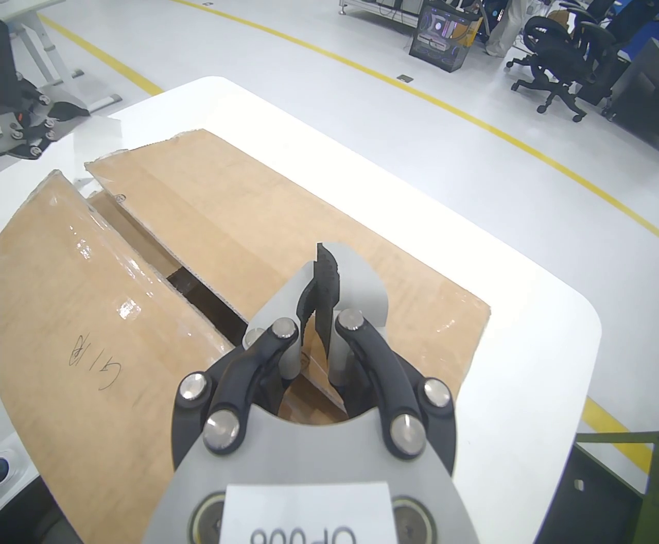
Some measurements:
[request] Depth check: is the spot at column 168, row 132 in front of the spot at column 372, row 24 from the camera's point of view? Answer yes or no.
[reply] Yes.
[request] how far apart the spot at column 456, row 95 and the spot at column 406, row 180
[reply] 1.21 m.
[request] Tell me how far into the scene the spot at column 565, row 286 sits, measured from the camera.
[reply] 0.36 m.
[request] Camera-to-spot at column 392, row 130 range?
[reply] 1.57 m.
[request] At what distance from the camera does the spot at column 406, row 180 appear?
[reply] 1.36 m.
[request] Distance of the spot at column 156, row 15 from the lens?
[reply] 2.35 m.
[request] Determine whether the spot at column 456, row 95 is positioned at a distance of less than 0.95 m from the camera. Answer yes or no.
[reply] No.
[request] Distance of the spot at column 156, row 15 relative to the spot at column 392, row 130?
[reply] 2.92 m.
